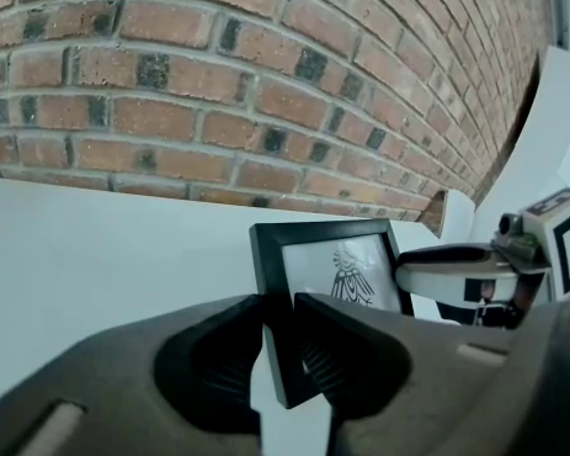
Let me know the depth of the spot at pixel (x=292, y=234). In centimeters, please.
about 12.2 centimeters
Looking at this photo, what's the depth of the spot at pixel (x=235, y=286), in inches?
about 7.5 inches
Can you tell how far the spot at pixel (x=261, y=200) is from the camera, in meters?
about 0.327 meters
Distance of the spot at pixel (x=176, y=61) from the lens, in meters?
about 0.144 meters
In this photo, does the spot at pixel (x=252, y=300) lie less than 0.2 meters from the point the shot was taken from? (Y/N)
Y
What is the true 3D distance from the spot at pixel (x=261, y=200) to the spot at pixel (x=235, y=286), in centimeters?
about 17.6 centimeters
